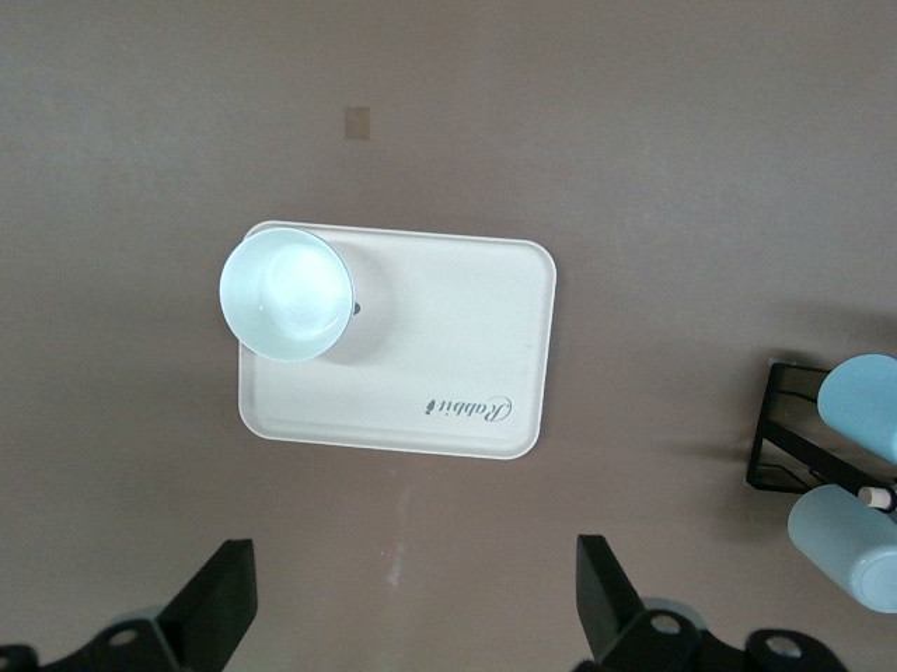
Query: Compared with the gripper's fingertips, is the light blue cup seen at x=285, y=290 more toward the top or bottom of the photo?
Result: top
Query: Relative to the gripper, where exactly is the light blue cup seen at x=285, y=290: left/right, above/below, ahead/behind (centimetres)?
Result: left: 15.2, then up: 8.0, then forward: 36.7
